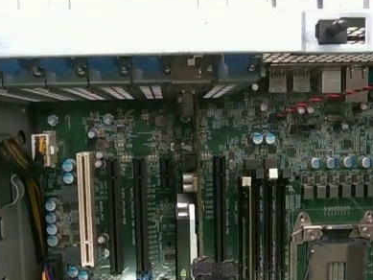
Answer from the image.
For my depth test, please say which of the empty processor socket seen at (338, 265) and the spot at pixel (2, 121) is the farther object. Answer: empty processor socket seen at (338, 265)
Give me the range from the camera to the spot at pixel (274, 231). In inches, please. Answer: 11.7
Looking at this photo, what's the depth of the spot at pixel (140, 64) (inches)? Answer: 6.9
I'd like the distance from the camera to the spot at pixel (86, 235). In inches, please. Answer: 11.0
what depth is the spot at pixel (193, 130) at
In inches, please. Answer: 10.5
From where this photo was taken, how far away is the spot at pixel (85, 155) (inches)? Answer: 10.9
Find the depth of the spot at pixel (232, 132). In inches, please. Answer: 11.6
